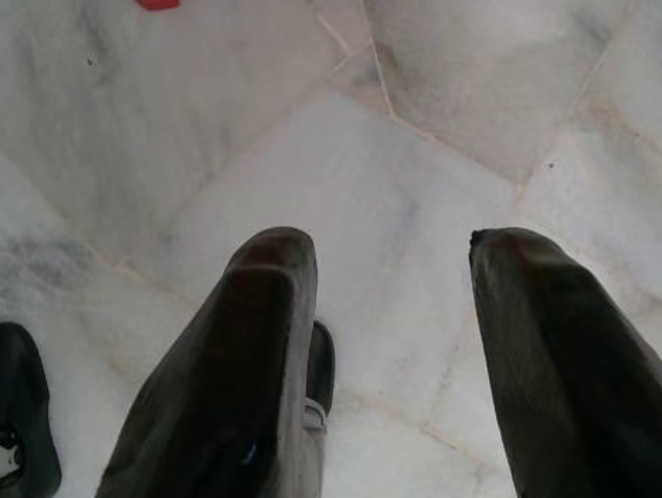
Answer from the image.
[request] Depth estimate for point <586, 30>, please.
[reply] The camera is separated from point <586, 30> by 0.647 meters.
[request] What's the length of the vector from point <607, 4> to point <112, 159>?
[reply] From point <607, 4> to point <112, 159> it is 0.617 meters.
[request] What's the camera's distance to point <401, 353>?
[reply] From the viewpoint of this photo, point <401, 353> is 0.655 meters away.
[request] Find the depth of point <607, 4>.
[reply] Point <607, 4> appears at a camera distance of 0.646 meters.
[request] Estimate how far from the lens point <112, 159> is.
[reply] The depth of point <112, 159> is 0.664 meters.
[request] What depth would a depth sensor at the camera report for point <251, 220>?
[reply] The distance between the lens and point <251, 220> is 0.658 meters.
